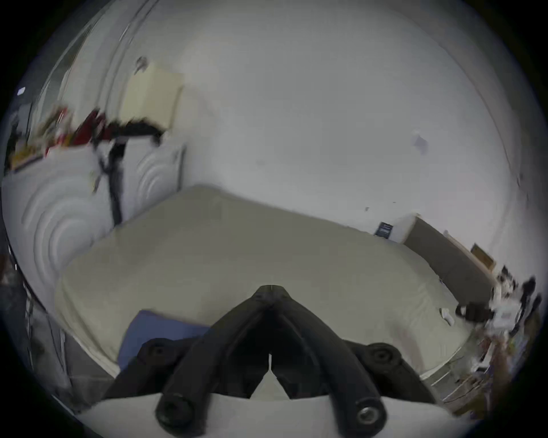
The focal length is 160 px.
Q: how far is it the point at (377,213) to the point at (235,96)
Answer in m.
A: 1.518
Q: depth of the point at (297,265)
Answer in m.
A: 0.654
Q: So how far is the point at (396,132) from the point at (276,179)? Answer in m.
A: 1.113
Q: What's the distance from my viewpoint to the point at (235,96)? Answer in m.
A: 0.951
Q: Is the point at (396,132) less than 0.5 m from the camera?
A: no
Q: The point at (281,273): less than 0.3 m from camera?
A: no
